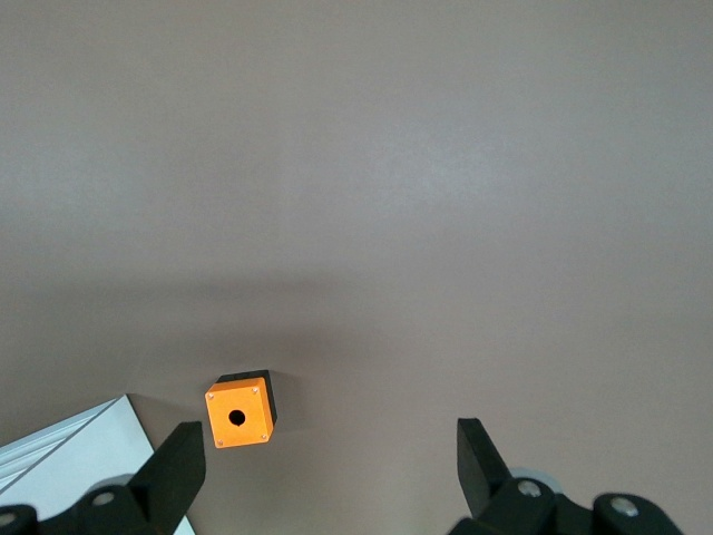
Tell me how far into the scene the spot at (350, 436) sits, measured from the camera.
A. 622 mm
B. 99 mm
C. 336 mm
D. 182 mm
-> A
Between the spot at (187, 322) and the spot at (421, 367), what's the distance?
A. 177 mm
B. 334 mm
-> B
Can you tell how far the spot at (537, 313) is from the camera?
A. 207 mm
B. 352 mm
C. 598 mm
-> C
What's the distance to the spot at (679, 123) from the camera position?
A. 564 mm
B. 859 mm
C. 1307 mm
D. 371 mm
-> A
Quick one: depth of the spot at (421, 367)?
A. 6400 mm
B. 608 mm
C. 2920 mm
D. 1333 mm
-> B
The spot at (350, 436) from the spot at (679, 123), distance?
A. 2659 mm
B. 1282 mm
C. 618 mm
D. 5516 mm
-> C
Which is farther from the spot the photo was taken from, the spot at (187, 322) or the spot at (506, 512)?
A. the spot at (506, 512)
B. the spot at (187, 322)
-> B
